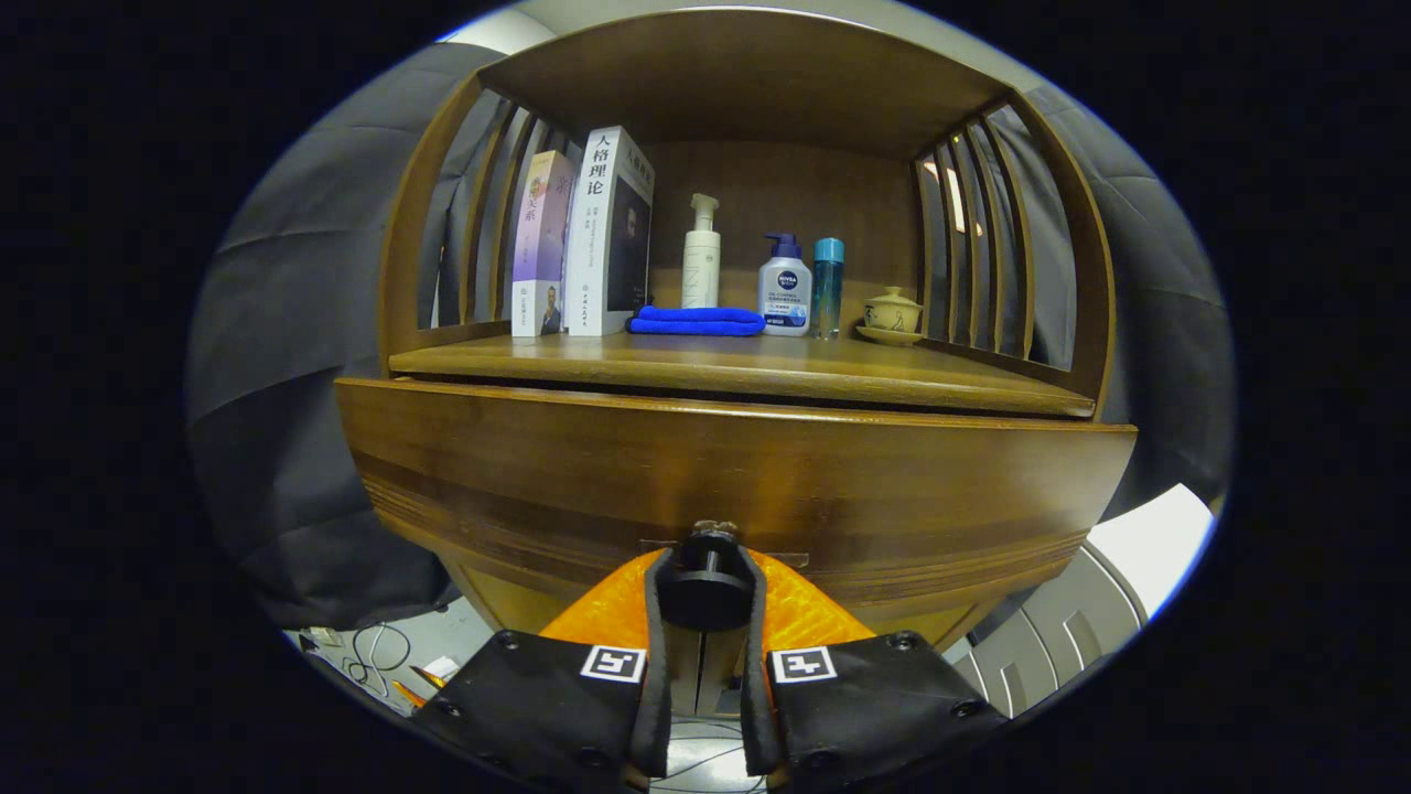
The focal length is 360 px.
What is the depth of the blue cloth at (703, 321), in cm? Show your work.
Physical span ≈ 13.5 cm
Edges: (631, 319), (764, 323)
Span in the image = √((764 - 631)² + (323 - 319)²) = 133 px
Distance from the camera = focal length × physical span / span in the image = 360 × 13.5 / 133 = 36.5 cm
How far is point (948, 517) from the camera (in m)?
0.14
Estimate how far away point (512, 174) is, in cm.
27.5
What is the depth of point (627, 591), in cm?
10.3
